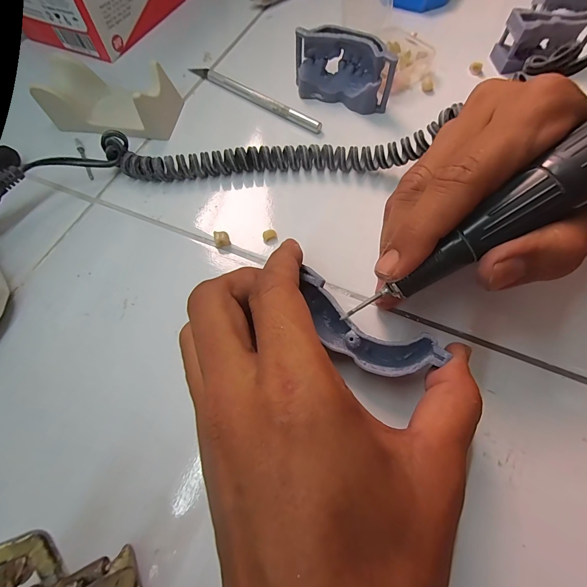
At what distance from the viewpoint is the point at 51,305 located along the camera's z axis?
0.192 metres

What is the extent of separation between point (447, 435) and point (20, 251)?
0.851ft

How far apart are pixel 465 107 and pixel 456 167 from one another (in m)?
0.047

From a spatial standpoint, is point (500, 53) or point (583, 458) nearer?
point (583, 458)

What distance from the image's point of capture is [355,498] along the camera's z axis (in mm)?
93

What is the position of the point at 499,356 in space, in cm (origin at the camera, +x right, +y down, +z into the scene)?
(11.2, 3.4, 17.7)

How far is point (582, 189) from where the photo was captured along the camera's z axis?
12.5cm

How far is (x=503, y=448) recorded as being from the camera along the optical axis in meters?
0.157

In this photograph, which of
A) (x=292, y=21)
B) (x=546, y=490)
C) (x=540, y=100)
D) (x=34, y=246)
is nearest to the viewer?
(x=540, y=100)

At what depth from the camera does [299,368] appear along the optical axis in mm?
103

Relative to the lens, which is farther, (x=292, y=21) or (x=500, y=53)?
(x=292, y=21)

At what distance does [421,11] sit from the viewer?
323 mm

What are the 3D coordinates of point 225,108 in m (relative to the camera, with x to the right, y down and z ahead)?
(-0.058, -0.157, 0.276)

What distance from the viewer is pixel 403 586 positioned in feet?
0.297

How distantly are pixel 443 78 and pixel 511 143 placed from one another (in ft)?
0.675

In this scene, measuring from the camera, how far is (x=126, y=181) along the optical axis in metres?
0.233

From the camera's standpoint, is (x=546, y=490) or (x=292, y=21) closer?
(x=546, y=490)

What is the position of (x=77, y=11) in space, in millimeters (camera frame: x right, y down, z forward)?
(-175, -227, 262)

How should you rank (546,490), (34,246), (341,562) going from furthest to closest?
1. (34,246)
2. (546,490)
3. (341,562)

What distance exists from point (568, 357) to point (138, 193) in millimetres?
284

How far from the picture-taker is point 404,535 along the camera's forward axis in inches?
3.86

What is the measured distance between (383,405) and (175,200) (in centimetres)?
18.7
